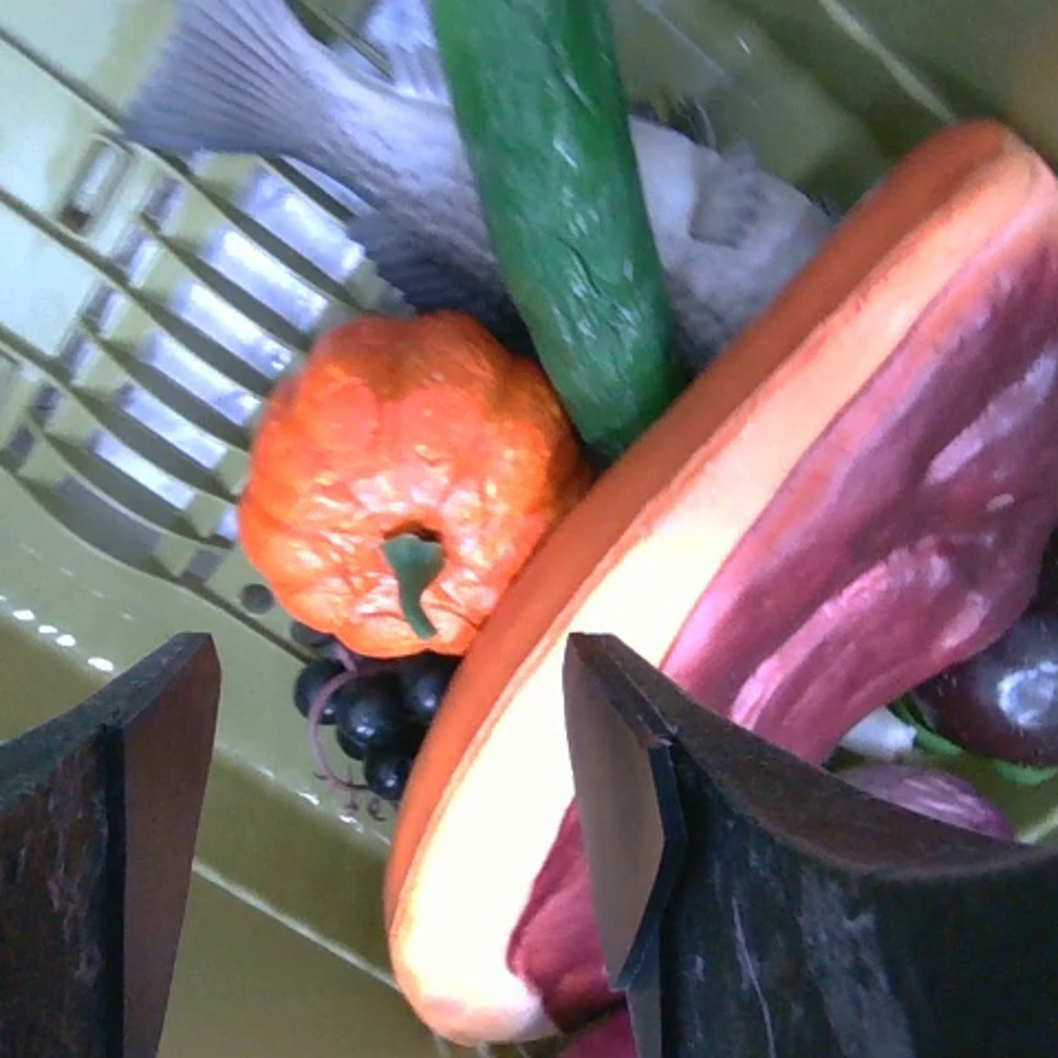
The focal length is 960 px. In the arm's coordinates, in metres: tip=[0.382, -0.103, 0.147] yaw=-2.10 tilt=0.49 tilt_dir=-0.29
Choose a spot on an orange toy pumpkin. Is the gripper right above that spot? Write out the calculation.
Orange toy pumpkin: at (419, 472)
Where the gripper would land: (433, 524)
Offset right in the image ≈ -0.002 m
Offset up in the image ≈ 0.012 m
Image right, in the arm's axes = (cos(yaw), sin(yaw)) = (cos(-2.10), sin(-2.10)) = (-0.505, -0.863)
Image up, in the arm's axes = (-sin(yaw), cos(yaw)) = (0.863, -0.505)
Move = offset right × image right + offset up × image up = -0.002 × (-0.505, -0.863) + 0.012 × (0.863, -0.505) = (0.011, -0.004) m
New position = tip + move = (0.382, -0.103) + (0.011, -0.004) = (0.393, -0.107) m
Length of the move = √(0.011² + (-0.004)²) = 0.012 m
Lined up (within 0.02 m)? 0.012 < 0.02, so yes
